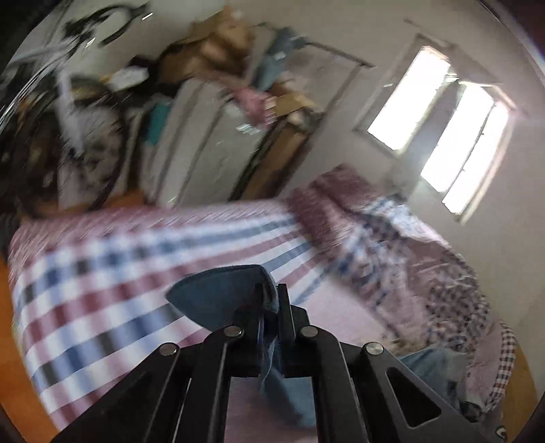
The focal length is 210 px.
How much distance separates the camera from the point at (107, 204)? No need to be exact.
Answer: The camera is 88 centimetres from the point at (107, 204).
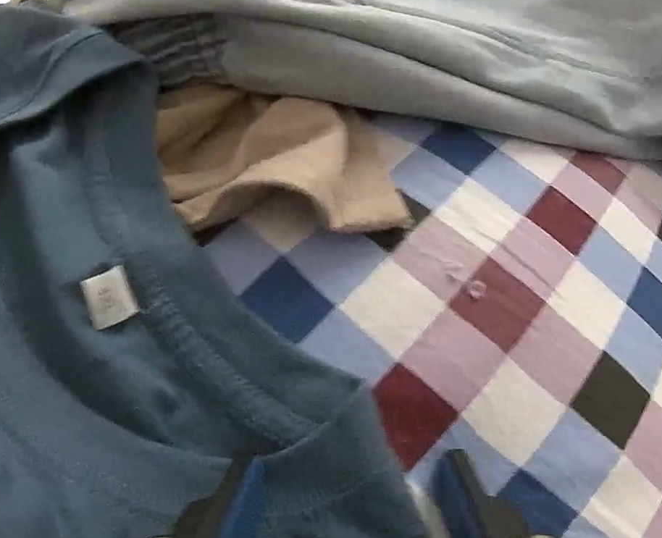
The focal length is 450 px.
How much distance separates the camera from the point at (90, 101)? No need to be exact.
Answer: The camera is 14 centimetres from the point at (90, 101).
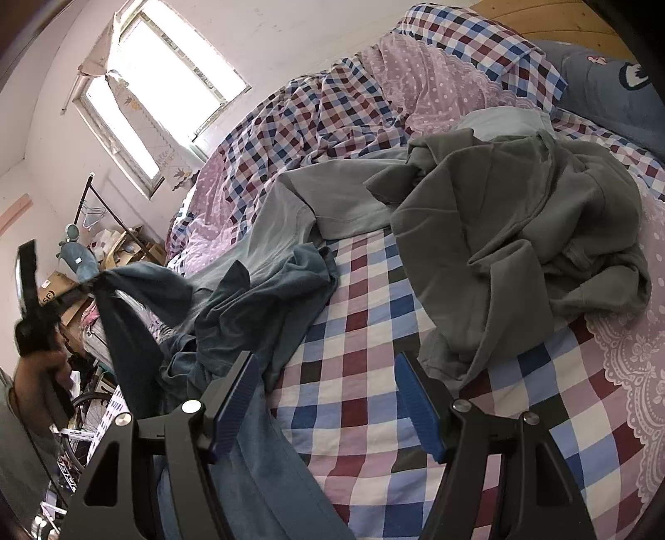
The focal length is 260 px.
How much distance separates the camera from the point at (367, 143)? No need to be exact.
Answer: The camera is 50 centimetres from the point at (367, 143).
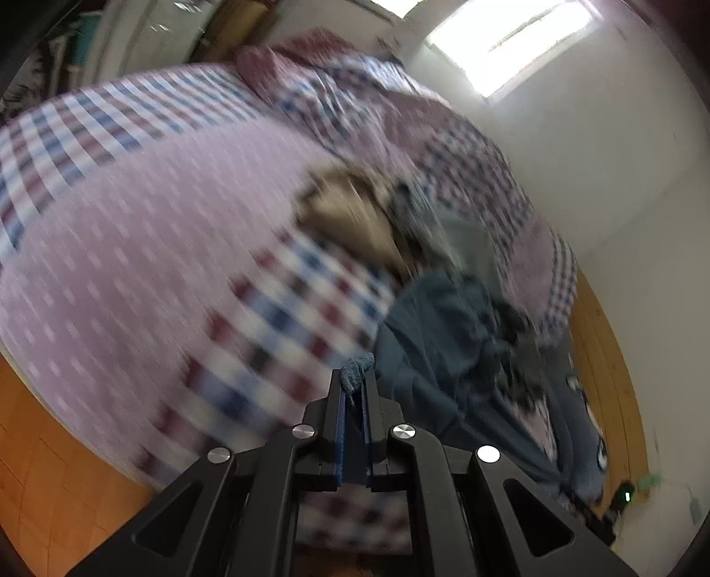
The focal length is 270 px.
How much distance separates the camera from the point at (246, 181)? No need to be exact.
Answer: The camera is 33 centimetres from the point at (246, 181).
